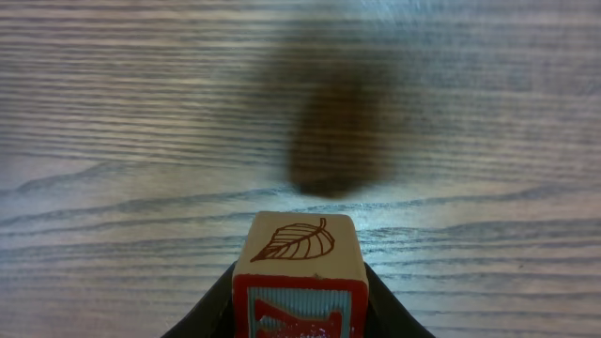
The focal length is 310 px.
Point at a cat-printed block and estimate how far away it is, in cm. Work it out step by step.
Location: (301, 287)
Edge pixels: (234, 275), (365, 275)
Size in pixels = 365 - 234 = 131 px
Physical size ~ 2.9 cm
Distance from the camera = focal length * physical size / size in pixels = 310 * 2.9 / 131 = 6.9 cm
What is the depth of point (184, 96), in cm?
11.9
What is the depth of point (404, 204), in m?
0.119
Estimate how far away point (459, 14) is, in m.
0.095
